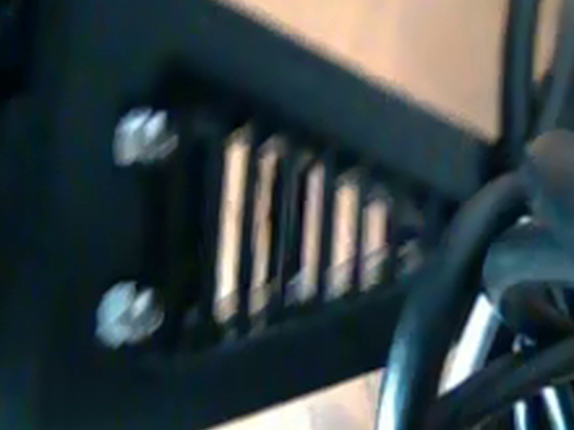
Work out how far point [45, 316] is from the camera's viewpoint. approximately 4 inches
the depth at point [189, 290]? approximately 4 inches
Can you tell how far point [181, 191] is from the camera? approximately 4 inches
What is the depth value of point [267, 178]? approximately 4 inches
How far into the scene is point [105, 298], counting from the camera? approximately 4 inches
how far away is point [183, 19] from point [267, 178] approximately 1 inch
How far does point [290, 264] lie from the point of view of this shot? approximately 4 inches
